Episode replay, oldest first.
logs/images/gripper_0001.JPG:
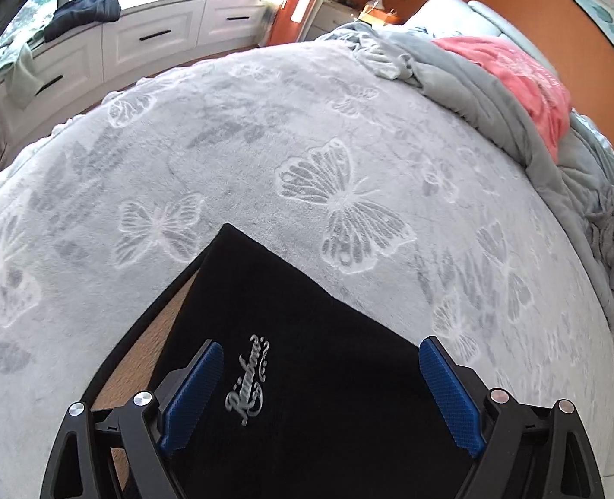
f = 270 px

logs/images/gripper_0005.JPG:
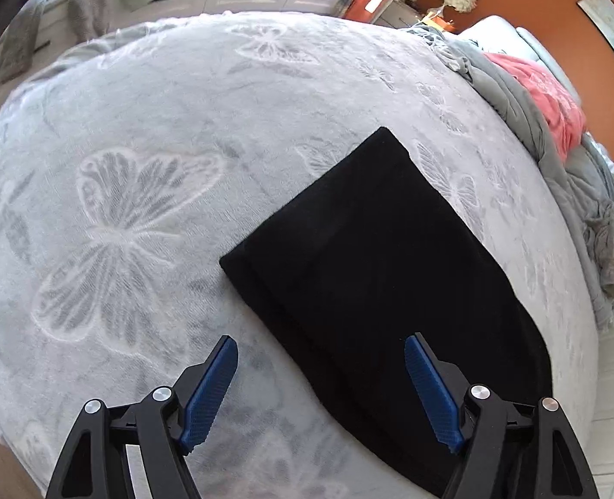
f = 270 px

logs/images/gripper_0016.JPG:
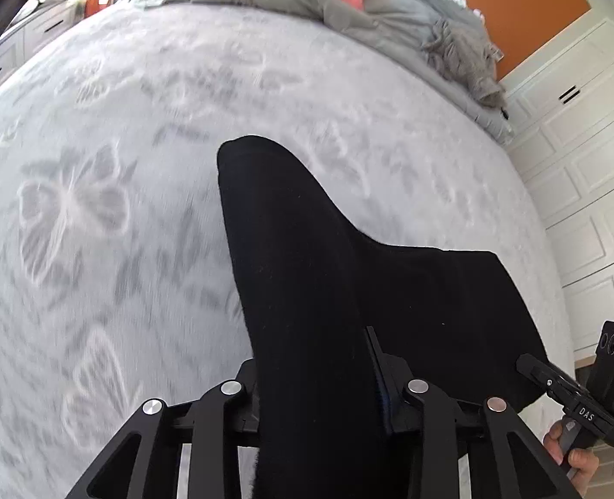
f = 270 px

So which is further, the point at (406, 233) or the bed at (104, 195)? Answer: the point at (406, 233)
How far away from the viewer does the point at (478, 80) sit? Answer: 0.821 m
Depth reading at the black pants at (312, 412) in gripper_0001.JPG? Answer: 0.134 m
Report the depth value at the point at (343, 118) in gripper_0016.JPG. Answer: 0.372 m
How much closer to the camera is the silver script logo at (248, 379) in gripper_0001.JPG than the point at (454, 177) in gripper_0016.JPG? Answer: 0.339 m
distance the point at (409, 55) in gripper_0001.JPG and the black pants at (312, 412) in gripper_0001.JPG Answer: 0.690 m
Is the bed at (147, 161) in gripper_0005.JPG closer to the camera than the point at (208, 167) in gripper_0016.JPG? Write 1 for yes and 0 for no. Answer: 1
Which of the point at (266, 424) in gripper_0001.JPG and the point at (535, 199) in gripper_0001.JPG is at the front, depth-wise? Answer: the point at (266, 424) in gripper_0001.JPG
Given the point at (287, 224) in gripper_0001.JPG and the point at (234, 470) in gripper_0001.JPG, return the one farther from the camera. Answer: the point at (287, 224) in gripper_0001.JPG
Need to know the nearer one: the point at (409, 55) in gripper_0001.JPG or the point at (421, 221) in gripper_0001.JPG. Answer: the point at (421, 221) in gripper_0001.JPG
